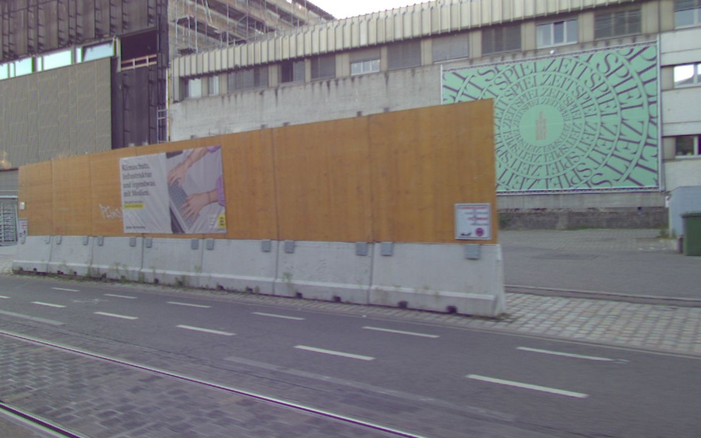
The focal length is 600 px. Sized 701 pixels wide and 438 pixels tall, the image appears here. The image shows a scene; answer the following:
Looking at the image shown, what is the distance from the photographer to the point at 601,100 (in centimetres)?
2921

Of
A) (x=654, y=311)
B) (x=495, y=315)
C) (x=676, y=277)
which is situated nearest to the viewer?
(x=495, y=315)

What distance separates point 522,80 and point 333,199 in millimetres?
22826

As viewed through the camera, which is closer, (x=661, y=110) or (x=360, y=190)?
(x=360, y=190)

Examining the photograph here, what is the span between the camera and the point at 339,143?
10068 mm

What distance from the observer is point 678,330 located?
8194mm

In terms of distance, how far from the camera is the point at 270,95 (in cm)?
3629

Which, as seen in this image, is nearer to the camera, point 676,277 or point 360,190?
point 360,190

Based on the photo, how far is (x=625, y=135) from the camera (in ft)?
94.7

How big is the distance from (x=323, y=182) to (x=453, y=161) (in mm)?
2322

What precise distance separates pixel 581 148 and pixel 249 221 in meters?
22.3

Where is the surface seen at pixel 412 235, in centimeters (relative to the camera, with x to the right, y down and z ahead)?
(93, 25, 950)

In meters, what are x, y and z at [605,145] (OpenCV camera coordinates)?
(11.34, -3.25, 29.16)

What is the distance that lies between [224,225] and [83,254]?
16.6ft

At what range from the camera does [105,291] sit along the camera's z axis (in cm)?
1216

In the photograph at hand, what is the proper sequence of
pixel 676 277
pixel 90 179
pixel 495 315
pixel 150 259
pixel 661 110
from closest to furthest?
pixel 495 315, pixel 676 277, pixel 150 259, pixel 90 179, pixel 661 110

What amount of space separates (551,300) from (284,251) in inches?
175

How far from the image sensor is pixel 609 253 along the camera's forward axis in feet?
55.2

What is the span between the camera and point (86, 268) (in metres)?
14.1

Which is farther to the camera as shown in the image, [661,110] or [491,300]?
[661,110]

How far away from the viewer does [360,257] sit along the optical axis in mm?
9970

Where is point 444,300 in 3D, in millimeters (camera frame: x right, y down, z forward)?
(1323, 1143, 9063)

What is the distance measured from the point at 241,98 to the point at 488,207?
3058 cm
